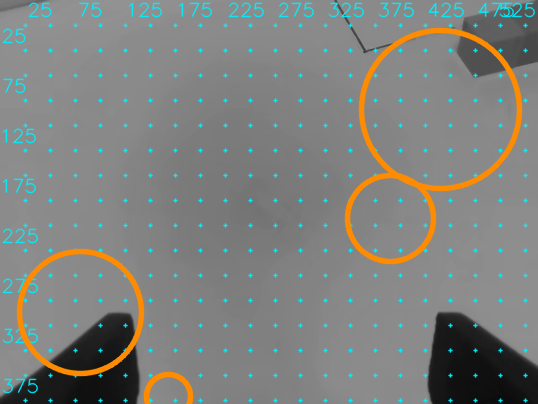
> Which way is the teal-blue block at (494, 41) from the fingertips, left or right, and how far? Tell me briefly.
Roughly 17.9 cm right for the teal-blue block at (494, 41).
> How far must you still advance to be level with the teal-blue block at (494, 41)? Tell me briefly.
About 33.7 cm.
